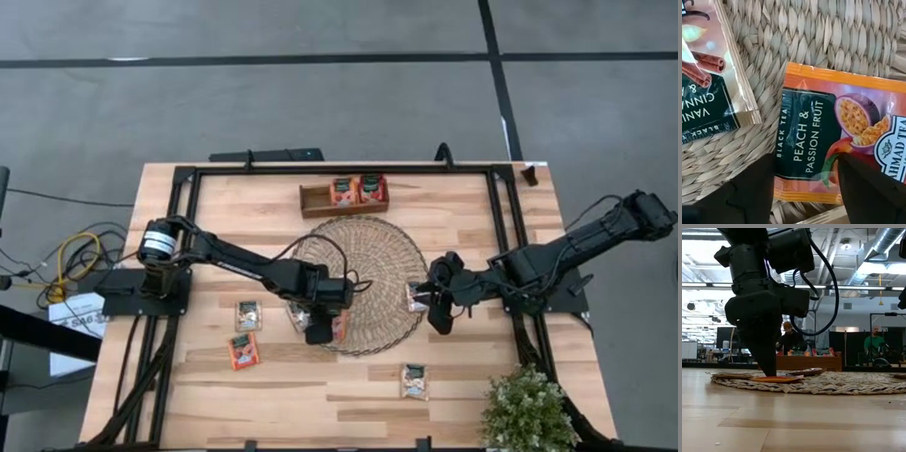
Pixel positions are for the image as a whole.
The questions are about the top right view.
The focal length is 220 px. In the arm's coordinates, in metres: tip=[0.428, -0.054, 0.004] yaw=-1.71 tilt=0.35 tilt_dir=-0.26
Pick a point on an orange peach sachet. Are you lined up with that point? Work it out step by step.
Orange peach sachet: at (858, 140)
Where the gripper would land: (807, 164)
Gap right in the picture ≈ 0.023 m
Gap up in the picture ≈ 0.012 m
Picture right, in the arm's axes = (cos(yaw), sin(yaw)) = (cos(-1.71), sin(-1.71)) = (-0.139, -0.990)
Picture up, in the arm's axes = (-sin(yaw), cos(yaw)) = (0.990, -0.139)
Move = gap right × picture right + gap up × picture up = 0.023 × (-0.139, -0.990) + 0.012 × (0.990, -0.139) = (0.009, -0.024) m
Target = tip + move = (0.428, -0.054) + (0.009, -0.024) = (0.437, -0.078) m
Length of the move = √(0.009² + (-0.024)²) = 0.026 m
Lined up (within 0.02 m)? 0.026 ≥ 0.02, so no
